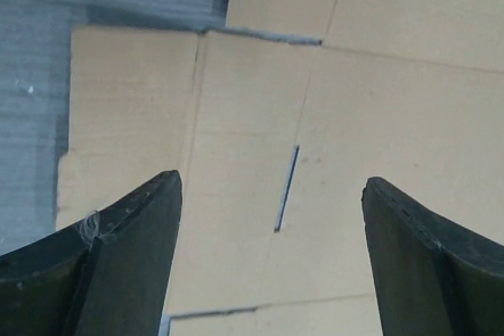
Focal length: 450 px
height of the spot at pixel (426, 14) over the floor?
About 0 mm
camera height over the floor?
About 219 mm
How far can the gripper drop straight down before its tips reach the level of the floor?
About 96 mm
